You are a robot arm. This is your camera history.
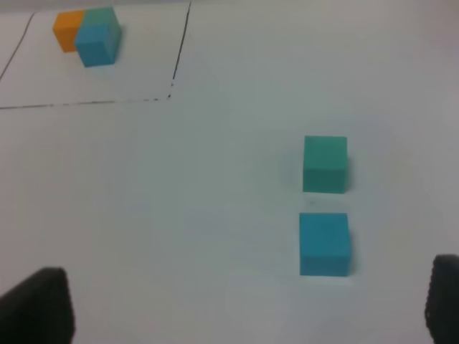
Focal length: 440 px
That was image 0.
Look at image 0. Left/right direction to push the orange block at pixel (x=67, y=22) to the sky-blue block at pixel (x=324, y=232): right.
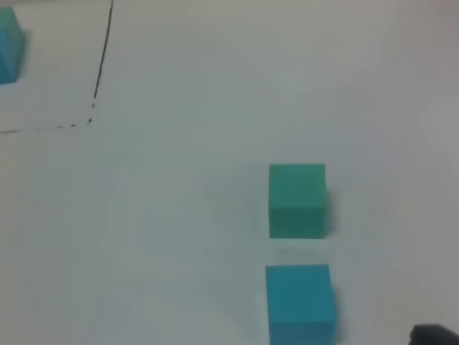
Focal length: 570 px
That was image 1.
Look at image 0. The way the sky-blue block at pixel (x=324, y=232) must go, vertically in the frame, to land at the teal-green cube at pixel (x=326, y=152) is up.
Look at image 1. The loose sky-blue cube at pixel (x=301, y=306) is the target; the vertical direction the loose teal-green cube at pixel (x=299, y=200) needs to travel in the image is down.
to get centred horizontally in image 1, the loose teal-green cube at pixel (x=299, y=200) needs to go left.
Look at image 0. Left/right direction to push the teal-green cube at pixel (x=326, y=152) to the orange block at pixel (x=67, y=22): left.
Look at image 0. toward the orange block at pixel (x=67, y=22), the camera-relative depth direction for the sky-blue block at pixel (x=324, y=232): farther
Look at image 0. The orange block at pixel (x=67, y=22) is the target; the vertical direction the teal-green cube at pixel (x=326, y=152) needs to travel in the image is up.
